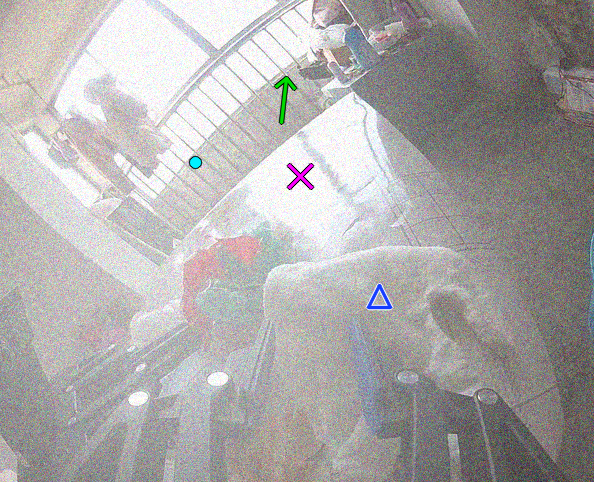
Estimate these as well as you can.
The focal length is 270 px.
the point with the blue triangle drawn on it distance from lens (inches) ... 5
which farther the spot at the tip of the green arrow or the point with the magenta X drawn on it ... spot at the tip of the green arrow
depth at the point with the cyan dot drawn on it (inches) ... 93
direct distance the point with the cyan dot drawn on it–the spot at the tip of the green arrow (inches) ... 44
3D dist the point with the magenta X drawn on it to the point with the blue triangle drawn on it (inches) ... 11
